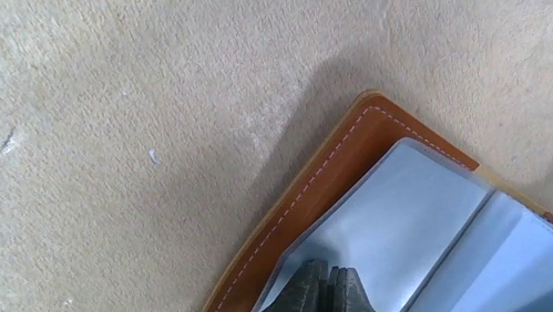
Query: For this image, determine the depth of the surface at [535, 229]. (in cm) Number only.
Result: 17.0
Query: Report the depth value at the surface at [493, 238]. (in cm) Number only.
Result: 16.7
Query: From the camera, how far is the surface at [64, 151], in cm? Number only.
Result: 11.7
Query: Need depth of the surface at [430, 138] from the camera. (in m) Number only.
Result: 0.143
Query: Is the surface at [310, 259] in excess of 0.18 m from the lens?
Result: No.
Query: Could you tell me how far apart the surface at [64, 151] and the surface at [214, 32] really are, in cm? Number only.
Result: 4.3
